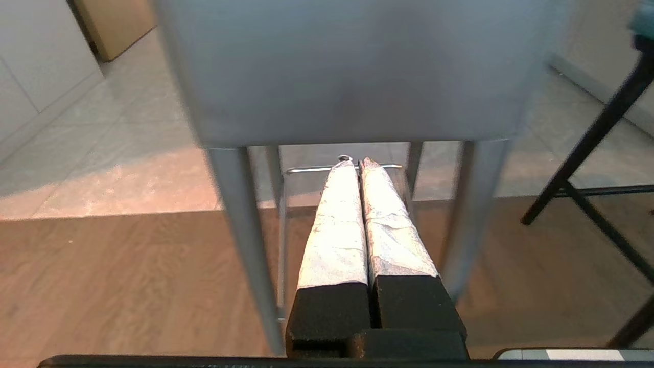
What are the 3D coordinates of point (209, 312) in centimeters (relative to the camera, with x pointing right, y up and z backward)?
(-30.0, -30.9, -81.9)

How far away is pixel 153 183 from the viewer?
1.185 meters

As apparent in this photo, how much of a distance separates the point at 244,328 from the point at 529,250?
794 mm

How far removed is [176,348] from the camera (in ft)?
2.474

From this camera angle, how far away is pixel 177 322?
0.803 meters

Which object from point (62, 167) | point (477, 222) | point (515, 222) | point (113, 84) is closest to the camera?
point (477, 222)

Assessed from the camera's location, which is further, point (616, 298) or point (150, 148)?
point (150, 148)

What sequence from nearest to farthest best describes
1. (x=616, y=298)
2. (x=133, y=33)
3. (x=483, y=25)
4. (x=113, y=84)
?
(x=483, y=25) < (x=616, y=298) < (x=113, y=84) < (x=133, y=33)

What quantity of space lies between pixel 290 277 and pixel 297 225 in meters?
0.184

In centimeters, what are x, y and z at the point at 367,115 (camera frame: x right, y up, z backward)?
(4.1, 7.9, -36.4)

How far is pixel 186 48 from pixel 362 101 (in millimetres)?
180

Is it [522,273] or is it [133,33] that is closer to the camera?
[522,273]

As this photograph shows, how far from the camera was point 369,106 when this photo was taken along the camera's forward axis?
1.170 feet

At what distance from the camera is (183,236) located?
39.29 inches

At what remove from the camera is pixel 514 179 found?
44.76 inches

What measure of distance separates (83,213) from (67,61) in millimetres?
1040

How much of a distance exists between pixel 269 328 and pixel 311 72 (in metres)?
0.541

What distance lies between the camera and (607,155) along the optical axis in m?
1.206

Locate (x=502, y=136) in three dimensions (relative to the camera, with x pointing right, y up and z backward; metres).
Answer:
(0.203, 0.060, -0.387)

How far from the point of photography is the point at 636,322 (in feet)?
2.133

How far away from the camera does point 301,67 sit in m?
0.327

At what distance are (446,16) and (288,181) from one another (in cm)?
91.7

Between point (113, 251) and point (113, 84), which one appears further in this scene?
point (113, 84)
